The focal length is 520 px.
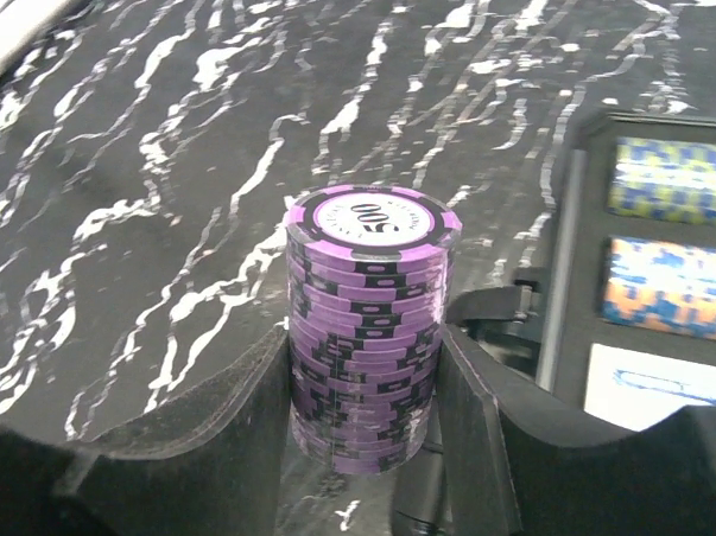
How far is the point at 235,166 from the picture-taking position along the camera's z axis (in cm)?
35.9

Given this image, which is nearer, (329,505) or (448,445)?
(448,445)

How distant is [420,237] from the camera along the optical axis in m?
0.111

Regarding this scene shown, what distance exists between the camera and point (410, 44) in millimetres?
361

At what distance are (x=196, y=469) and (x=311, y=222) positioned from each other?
6.1 cm

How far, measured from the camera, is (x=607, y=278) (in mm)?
210

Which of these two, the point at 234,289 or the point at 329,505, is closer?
the point at 329,505

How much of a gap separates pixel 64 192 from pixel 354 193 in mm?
342

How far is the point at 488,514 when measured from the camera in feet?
0.274

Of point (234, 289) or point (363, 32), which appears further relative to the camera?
point (363, 32)

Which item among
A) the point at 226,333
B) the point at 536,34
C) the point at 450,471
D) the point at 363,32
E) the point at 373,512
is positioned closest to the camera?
the point at 450,471

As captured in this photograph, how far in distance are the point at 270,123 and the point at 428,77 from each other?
114 mm

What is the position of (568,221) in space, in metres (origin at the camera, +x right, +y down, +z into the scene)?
(0.097, -0.022, 0.235)

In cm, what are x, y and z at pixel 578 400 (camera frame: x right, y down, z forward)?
(9.0, 5.4, 20.6)

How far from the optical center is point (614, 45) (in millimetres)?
322

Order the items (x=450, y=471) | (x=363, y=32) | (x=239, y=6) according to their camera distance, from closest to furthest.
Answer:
1. (x=450, y=471)
2. (x=363, y=32)
3. (x=239, y=6)

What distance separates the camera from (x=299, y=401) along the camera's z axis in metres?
0.133

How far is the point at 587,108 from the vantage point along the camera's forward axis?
311 millimetres

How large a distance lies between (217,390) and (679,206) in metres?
0.211

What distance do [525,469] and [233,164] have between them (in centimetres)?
33.0

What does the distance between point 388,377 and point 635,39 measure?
1.027 feet

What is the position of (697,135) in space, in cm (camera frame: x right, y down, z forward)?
(15.7, -6.1, 23.3)

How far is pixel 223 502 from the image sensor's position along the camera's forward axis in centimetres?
7.8
